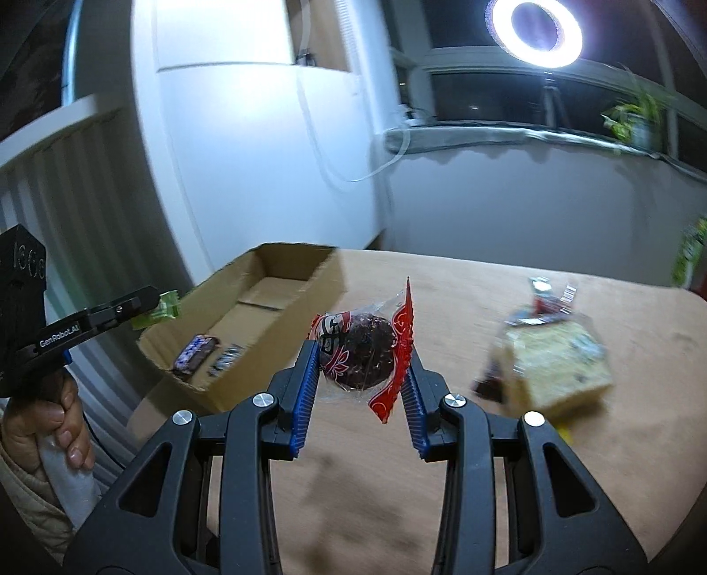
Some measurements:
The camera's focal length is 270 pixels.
- Find a red-edged round pastry and give the pixel. Answer skip if you can't see it.
= (360, 352)
- What distance is the wooden table located at (397, 501) from the camera at (centimetres)? Just the number. Answer skip if you can't see it.
= 14.1
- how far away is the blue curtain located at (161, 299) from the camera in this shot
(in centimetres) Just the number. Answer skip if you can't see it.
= skip
- need distance the point at (562, 174) to the point at (275, 210)
(in centimetres) Just the number.
= 72.9
